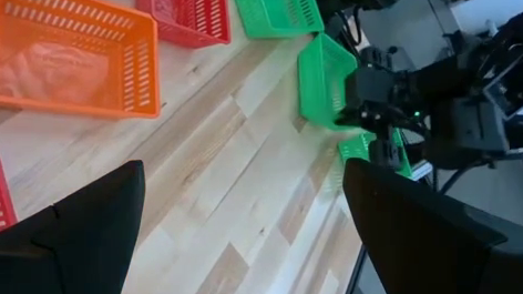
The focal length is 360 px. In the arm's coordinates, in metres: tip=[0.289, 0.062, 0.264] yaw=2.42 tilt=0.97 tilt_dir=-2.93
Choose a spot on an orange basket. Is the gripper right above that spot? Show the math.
Orange basket: pixel (71, 49)
Spot straight below the gripper: (14, 225)
Gap right in the picture: about 0.021 m
Gap up in the picture: about 0.178 m
Picture right, in the arm's axes = (cos(yaw), sin(yaw)) = (cos(2.42), sin(2.42)) = (-0.751, 0.661)
Picture up, in the arm's axes = (-sin(yaw), cos(yaw)) = (-0.661, -0.751)
Move = gap right * picture right + gap up * picture up = 0.021 * (-0.751, 0.661) + 0.178 * (-0.661, -0.751) = (-0.133, -0.120) m
Goal = tip + move = (0.289, 0.062) + (-0.133, -0.120) = (0.156, -0.058) m
Length of the move = sqrt((-0.133)^2 + (-0.120)^2) = 0.179 m
Lined up (within 0.02 m)? 0.179 >= 0.02, so no
